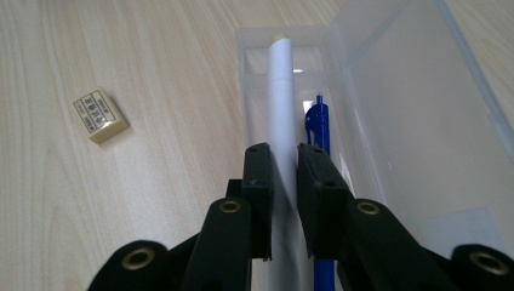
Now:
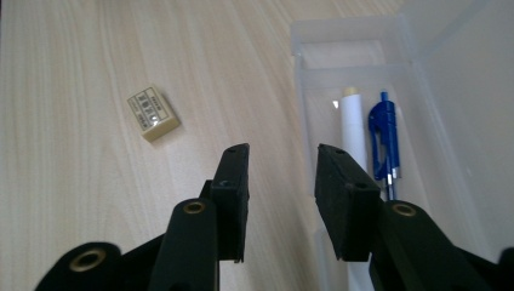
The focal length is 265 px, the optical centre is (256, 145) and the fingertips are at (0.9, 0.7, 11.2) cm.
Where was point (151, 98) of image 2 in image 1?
[97, 101]
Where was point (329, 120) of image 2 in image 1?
[271, 121]
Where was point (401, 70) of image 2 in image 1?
[335, 76]
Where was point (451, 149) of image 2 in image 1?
[374, 148]
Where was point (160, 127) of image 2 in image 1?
[108, 130]
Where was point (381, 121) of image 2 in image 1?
[315, 122]
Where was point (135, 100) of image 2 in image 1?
[81, 102]
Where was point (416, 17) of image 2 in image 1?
[346, 28]
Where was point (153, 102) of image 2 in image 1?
[100, 105]
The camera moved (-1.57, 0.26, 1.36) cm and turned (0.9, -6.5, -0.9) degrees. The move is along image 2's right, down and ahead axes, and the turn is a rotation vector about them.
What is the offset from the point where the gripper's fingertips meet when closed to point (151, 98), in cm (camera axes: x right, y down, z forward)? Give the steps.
Match in image 1: (97, 101)
Lens distortion: small
Without the rotation = (97, 101) rotated by (-0.9, 6.5, 0.9) degrees = (136, 106)
Shift in x = 136 - 151 = -15 px
Pixels from centre = 136 - 256 = -120 px
Depth = (focal length * move right - pixels from centre * move ahead) / shift = (265 * (-1.57) - (-120) * 1.36) / (-15) = (-416.05 - (-163.2)) / (-15) = -252.85 / (-15) = 16.9 cm
Right of the camera = (x - centre x) * depth / focal length = (151 - 256) * 16.9 / 265 = -6.7 cm
Down from the camera = (y - centre y) * depth / focal length = (98 - 145) * 16.9 / 265 = -3.0 cm
Offset = (right, down, depth) - fingertips = (-6.7, -3.0, 16.9) - (0.9, 0.7, 11.2) = (-7.6, -3.7, 5.7) cm
Between the fingers? no
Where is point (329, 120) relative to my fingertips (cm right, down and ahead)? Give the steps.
Match in image 1: (271, 121)
Lens distortion: small
Without the rotation = (271, 121) rotated by (-0.9, 6.5, 0.9) degrees = (302, 125)
Shift in x = 302 - 329 = -27 px
Pixels from centre = 302 - 256 = 46 px
Depth = (focal length * move right - pixels from centre * move ahead) / shift = (265 * (-1.57) - 46 * 1.36) / (-27) = (-416.05 - 62.56) / (-27) = -478.61 / (-27) = 17.7 cm
Right of the camera = (x - centre x) * depth / focal length = (329 - 256) * 17.7 / 265 = 4.9 cm
Down from the camera = (y - centre y) * depth / focal length = (120 - 145) * 17.7 / 265 = -1.7 cm
Offset = (right, down, depth) - fingertips = (4.9, -1.7, 17.7) - (0.9, 0.7, 11.2) = (4.0, -2.4, 6.5) cm
Between the fingers? no
